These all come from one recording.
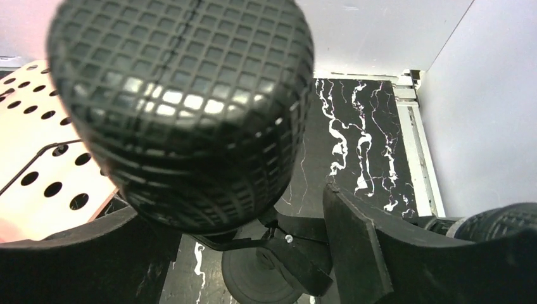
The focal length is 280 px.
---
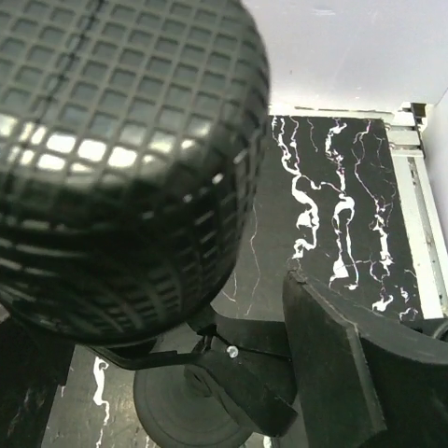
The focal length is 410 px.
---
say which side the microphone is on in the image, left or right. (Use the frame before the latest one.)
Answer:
left
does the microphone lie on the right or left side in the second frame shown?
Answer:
left
